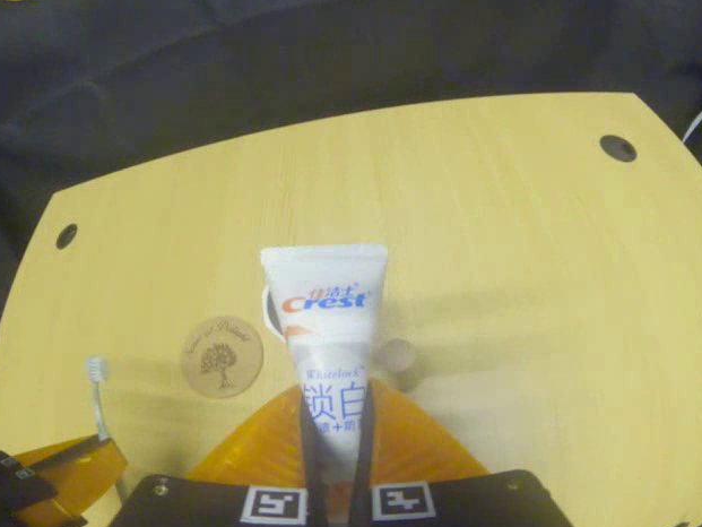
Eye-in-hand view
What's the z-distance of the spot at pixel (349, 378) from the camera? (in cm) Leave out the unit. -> 12.7
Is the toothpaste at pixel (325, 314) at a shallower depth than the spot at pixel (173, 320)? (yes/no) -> Yes
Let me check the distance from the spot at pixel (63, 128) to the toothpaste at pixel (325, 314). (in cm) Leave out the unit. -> 75.8
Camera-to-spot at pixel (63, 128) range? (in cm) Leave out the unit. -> 52.6
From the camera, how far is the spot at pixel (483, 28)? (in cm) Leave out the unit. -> 39.6
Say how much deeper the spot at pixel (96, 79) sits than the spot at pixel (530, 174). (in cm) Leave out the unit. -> 6.9
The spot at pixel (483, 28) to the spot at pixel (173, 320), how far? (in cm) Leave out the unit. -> 57.0
